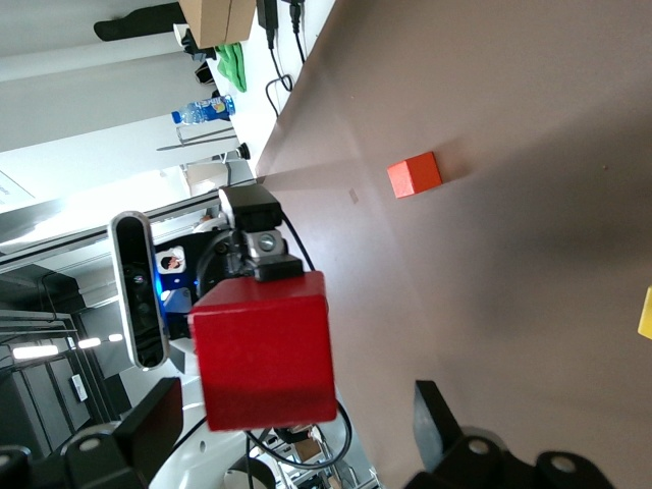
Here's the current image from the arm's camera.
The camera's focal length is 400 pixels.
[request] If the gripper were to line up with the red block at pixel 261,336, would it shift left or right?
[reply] Left
